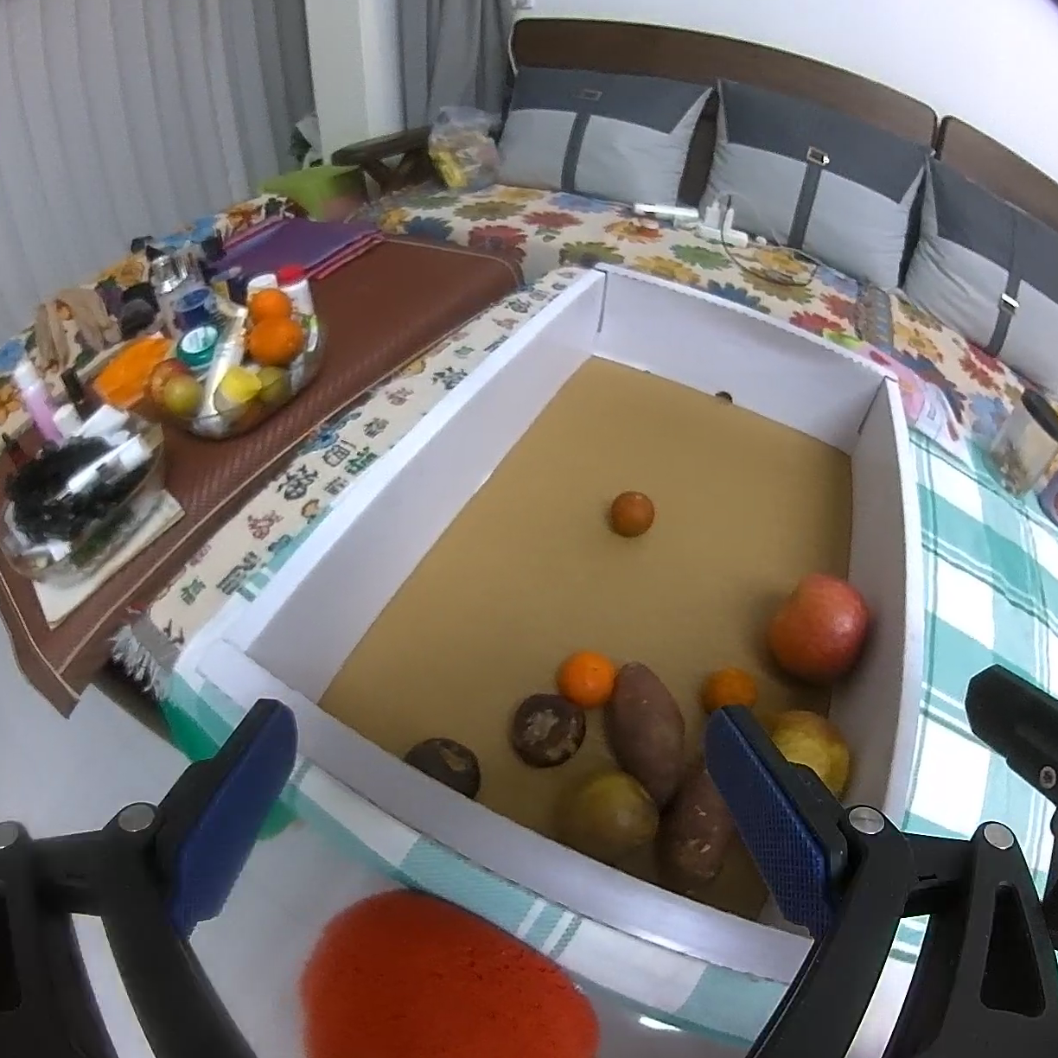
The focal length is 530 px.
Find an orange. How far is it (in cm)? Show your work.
Location: (583, 678)
Endpoints: (558, 669), (613, 687)
Span in the image = sqrt((613 - 558)^2 + (687 - 669)^2) = 58 px
Actual span ≈ 3.3 cm
Distance from the camera = focal length * actual span / span in the image = 530 * 3.3 / 58 = 30.2 cm
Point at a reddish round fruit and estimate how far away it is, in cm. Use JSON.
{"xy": [818, 631], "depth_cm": 27.3}
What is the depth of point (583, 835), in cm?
23.3
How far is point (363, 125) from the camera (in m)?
1.220
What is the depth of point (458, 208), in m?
1.097
